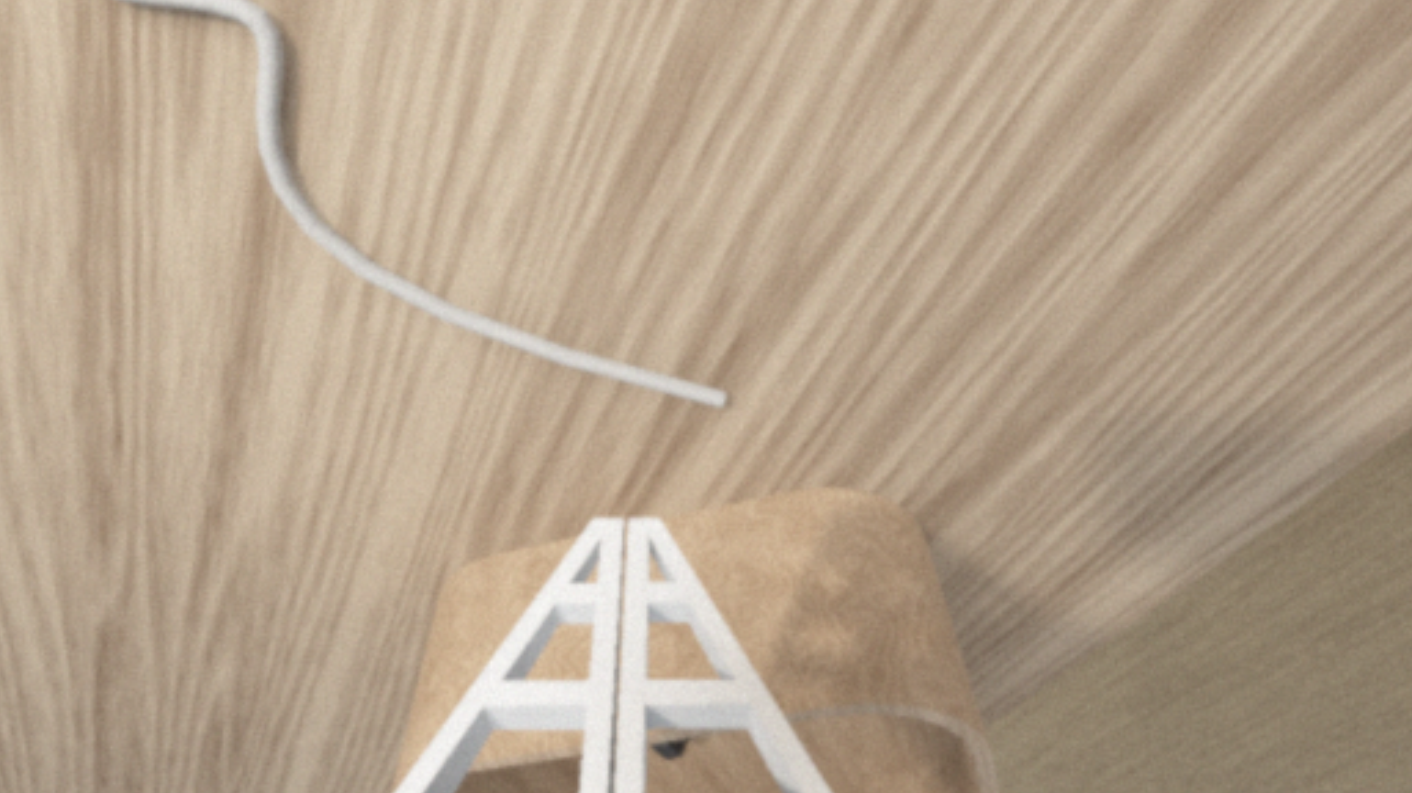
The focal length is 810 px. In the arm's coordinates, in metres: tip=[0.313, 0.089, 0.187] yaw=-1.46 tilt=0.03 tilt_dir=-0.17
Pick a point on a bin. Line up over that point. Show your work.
Bin: at (818, 651)
Spot straight below the gripper: (639, 236)
Offset right in the image ≈ 0.045 m
Offset up in the image ≈ -0.097 m
Image right, in the arm's axes = (cos(yaw), sin(yaw)) = (cos(-1.46), sin(-1.46)) = (0.111, -0.994)
Image up, in the arm's axes = (-sin(yaw), cos(yaw)) = (0.994, 0.111)
Move = offset right × image right + offset up × image up = 0.045 × (0.111, -0.994) + (-0.097) × (0.994, 0.111) = (-0.091, -0.055) m
Goal = tip + move = (0.313, 0.089) + (-0.091, -0.055) = (0.222, 0.034) m
Distance to move = √((-0.091)² + (-0.055)²) = 0.106 m
Lined up before the move (within 0.02 m)? 0.106 ≥ 0.02, so no
